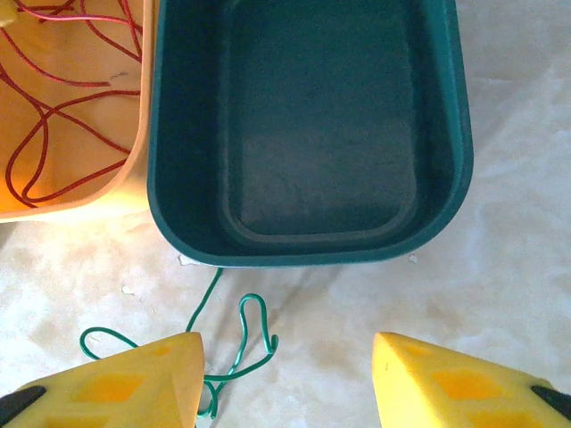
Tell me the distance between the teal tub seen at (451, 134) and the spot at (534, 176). 7.9 cm
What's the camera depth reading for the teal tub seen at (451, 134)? 16.5 cm
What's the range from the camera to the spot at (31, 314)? 27.4 cm
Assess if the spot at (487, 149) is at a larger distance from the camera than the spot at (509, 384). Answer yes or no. yes
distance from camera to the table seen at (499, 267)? 19.9 cm
